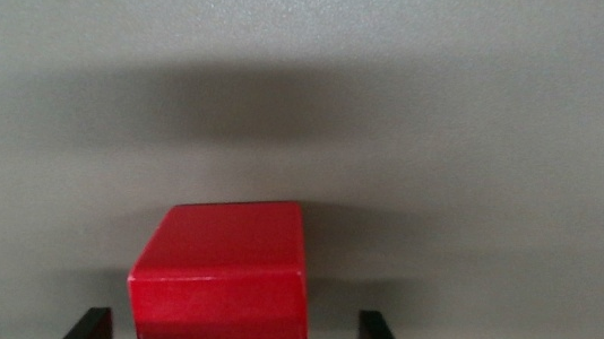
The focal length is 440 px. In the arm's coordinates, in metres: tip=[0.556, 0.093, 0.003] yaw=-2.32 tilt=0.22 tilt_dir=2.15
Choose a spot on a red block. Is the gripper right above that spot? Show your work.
Red block: at (223, 316)
Spot straight below the gripper: (236, 321)
Offset right in the image ≈ 0.002 m
Offset up in the image ≈ 0.029 m
Image right, in the arm's axes = (cos(yaw), sin(yaw)) = (cos(-2.32), sin(-2.32)) = (-0.681, -0.732)
Image up, in the arm's axes = (-sin(yaw), cos(yaw)) = (0.732, -0.681)
Move = offset right × image right + offset up × image up = 0.002 × (-0.681, -0.732) + 0.029 × (0.732, -0.681) = (0.020, -0.021) m
New position = tip + move = (0.556, 0.093) + (0.020, -0.021) = (0.576, 0.072) m
Length of the move = √(0.020² + (-0.021)²) = 0.029 m
Lined up (within 0.02 m)? 0.029 ≥ 0.02, so no
